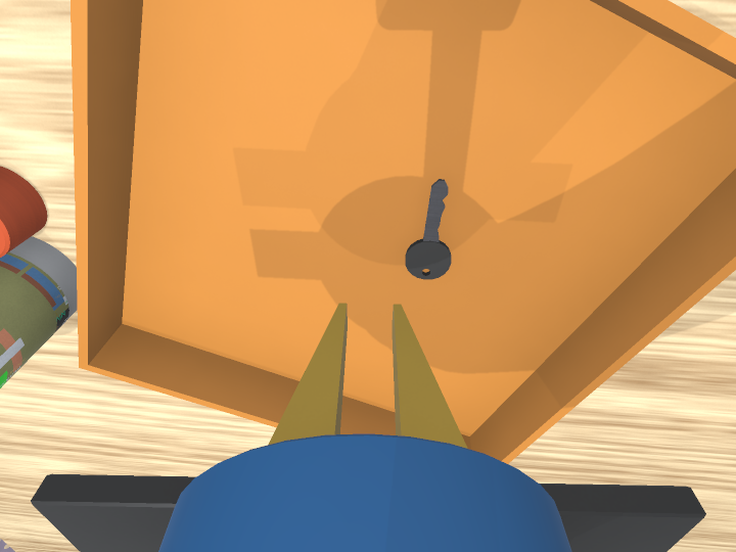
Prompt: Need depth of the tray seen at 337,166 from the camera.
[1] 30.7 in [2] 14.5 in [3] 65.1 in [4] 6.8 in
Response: 4

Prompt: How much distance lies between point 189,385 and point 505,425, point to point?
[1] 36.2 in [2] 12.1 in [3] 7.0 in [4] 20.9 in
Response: 3

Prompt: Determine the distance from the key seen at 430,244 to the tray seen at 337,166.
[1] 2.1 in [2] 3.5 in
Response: 1

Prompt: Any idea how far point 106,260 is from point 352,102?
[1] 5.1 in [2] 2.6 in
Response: 1

